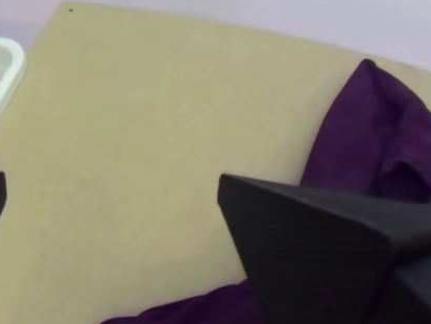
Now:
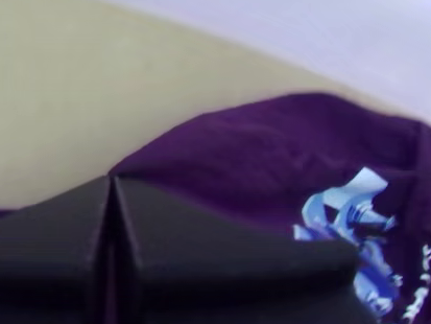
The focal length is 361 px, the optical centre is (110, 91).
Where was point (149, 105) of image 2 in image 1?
[261, 78]
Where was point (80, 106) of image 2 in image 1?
[216, 79]
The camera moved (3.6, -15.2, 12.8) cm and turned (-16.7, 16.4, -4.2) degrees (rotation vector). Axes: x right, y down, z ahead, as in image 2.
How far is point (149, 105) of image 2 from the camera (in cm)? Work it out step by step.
Same point in image 1: (261, 78)
Lens distortion: too large to triangulate
Depth by eye ≈ 32.7 cm
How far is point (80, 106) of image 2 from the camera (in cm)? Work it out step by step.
Same point in image 1: (216, 79)
Lens distortion: small
Without the rotation = (216, 79) rotated by (16.7, -16.4, 4.2) degrees = (116, -24)
Disparity in y = -24 - 106 = -130 px
Pixels from centre = -24 - 91 = -115 px
Depth = (focal length × move down - pixels from centre × move ahead) / disparity = (361 × (-15.2) - (-115) × 12.8) / (-130) = (-5487.2 - (-1472)) / (-130) = -4015.2 / (-130) = 30.9 cm
